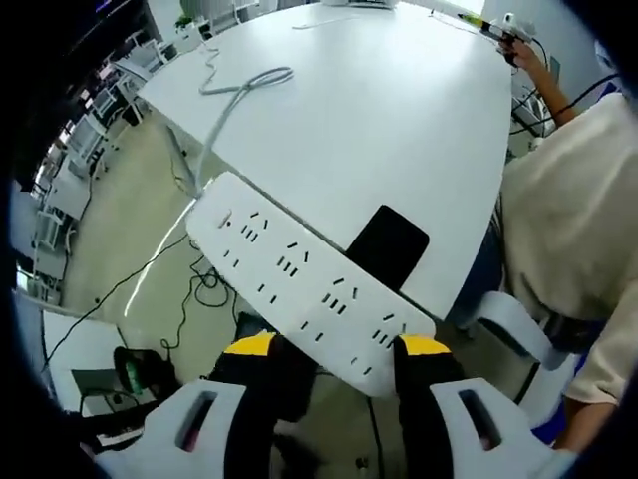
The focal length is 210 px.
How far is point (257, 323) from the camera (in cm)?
79.4
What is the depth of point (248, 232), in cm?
15.3
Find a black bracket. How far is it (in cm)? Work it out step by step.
Location: (388, 244)
Edges: (363, 228), (415, 266)
Size in pixels = sqrt((415 - 363)**2 + (266 - 228)**2) = 64 px
Real size ~ 5.0 cm
Distance = focal length * real size / size in pixels = 210 * 5.0 / 64 = 16.4 cm
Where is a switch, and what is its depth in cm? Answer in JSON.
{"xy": [225, 217], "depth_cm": 15.9}
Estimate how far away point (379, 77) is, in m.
0.238
